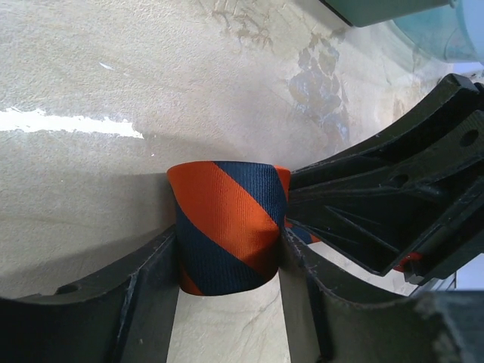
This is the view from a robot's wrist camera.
The side offset from the fingertips to the orange-and-dark-blue diagonally striped fabric necktie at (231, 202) works out to 0.2 centimetres to the right.
